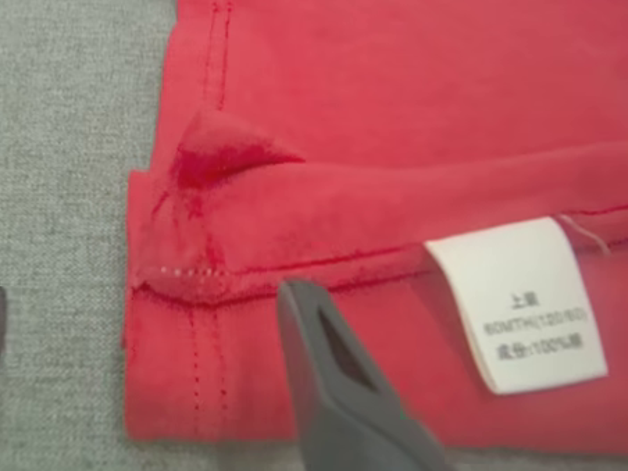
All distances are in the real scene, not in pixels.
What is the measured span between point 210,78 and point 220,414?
10.6 cm

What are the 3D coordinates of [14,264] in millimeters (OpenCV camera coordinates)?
(-66, 6, 141)

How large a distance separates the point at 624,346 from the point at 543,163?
0.144 feet

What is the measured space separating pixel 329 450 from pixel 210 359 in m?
0.046

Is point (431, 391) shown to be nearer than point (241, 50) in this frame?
Yes

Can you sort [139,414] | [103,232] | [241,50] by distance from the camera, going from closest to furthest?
[139,414] < [103,232] < [241,50]

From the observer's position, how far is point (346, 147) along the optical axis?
0.188 meters

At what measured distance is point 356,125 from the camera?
19.7 cm

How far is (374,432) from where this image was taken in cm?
8.0

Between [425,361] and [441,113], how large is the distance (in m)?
0.093

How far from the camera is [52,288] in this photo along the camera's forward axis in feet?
0.458

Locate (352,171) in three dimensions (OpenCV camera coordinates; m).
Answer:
(0.008, -0.014, 0.159)

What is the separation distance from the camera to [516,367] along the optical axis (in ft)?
0.438

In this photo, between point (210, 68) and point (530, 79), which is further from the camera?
point (530, 79)

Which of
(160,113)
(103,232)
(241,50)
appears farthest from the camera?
(241,50)

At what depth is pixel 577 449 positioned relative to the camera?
0.466ft

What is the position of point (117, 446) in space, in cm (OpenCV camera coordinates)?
(-3.6, 4.0, 12.1)

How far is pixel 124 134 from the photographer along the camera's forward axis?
0.580 feet

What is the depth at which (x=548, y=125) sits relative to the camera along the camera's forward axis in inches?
8.36

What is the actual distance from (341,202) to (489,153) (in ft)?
0.211

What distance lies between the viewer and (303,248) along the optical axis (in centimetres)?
14.3

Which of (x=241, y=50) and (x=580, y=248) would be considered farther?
(x=241, y=50)

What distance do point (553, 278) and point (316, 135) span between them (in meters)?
0.072
